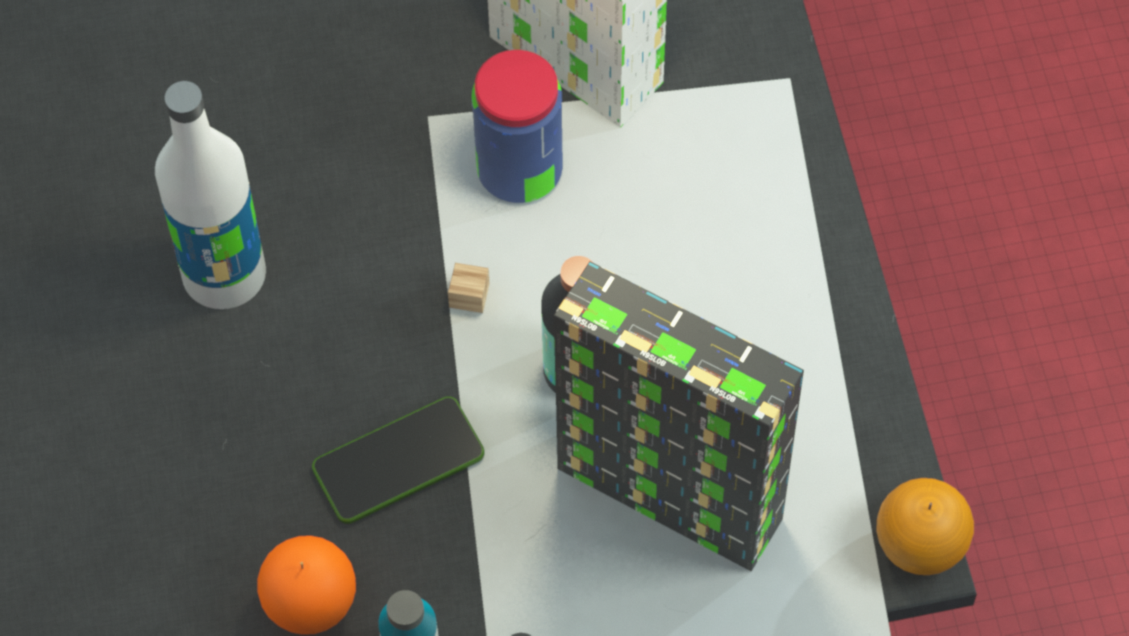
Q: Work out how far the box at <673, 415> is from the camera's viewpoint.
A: 2.37 meters
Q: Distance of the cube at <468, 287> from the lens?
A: 2.64 meters
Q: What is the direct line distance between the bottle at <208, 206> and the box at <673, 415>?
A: 0.45 meters
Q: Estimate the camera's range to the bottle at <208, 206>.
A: 2.51 meters
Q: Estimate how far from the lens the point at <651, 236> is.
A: 2.70 meters
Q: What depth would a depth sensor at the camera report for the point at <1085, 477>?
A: 3.46 meters
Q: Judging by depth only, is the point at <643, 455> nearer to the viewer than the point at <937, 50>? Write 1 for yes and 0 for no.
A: 1
